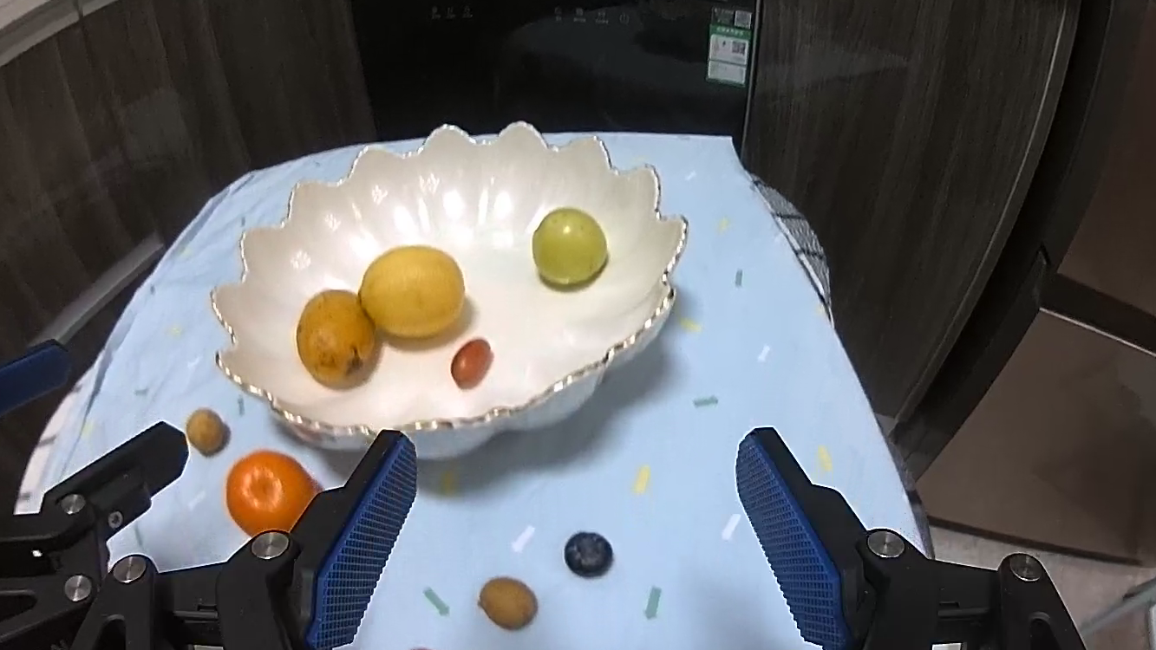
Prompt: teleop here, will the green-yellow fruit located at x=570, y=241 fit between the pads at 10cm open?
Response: yep

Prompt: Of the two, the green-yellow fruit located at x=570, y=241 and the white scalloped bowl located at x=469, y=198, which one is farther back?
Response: the white scalloped bowl

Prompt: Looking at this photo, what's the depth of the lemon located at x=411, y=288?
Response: about 28.7cm

